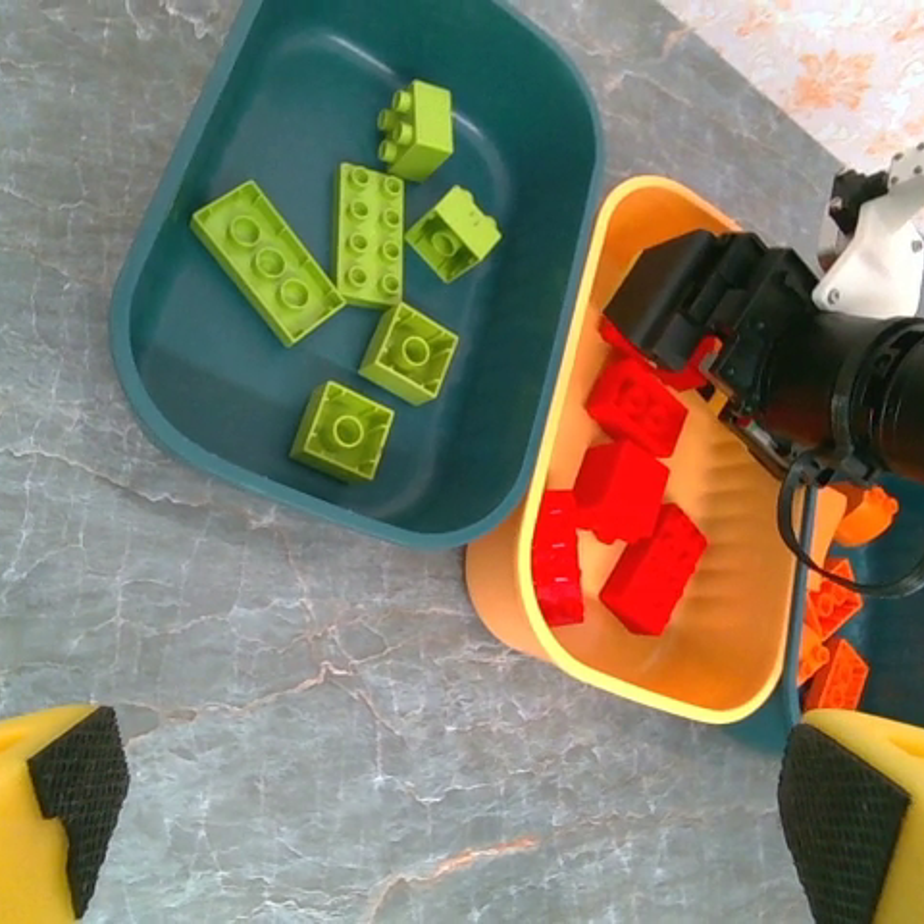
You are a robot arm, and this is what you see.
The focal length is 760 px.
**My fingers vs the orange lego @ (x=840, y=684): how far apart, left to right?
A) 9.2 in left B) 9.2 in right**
B) 9.2 in right

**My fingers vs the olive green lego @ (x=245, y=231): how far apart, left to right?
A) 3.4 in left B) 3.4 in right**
A) 3.4 in left

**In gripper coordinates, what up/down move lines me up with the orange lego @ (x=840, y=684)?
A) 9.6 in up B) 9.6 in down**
B) 9.6 in down

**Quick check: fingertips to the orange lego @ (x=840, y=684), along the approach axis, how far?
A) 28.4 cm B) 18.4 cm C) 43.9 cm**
A) 28.4 cm

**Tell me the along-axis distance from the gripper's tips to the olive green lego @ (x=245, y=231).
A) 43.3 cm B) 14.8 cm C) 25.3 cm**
C) 25.3 cm

